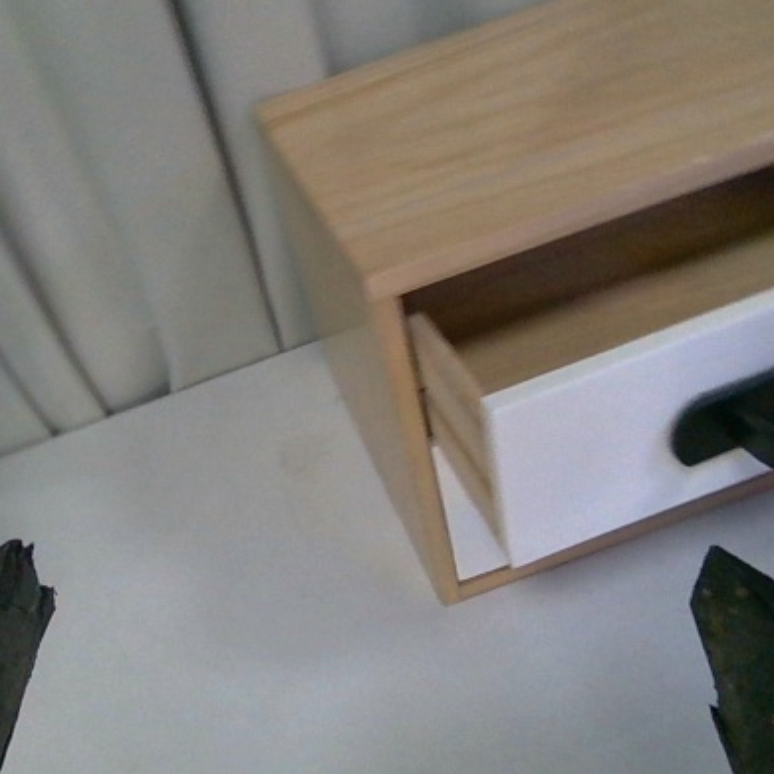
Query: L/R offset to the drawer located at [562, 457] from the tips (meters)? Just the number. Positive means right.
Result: 0.082
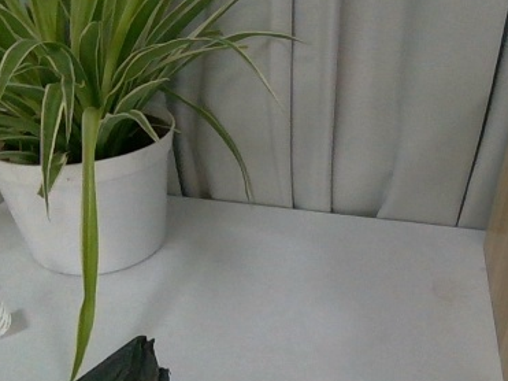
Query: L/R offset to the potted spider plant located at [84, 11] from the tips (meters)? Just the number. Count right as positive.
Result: -0.195
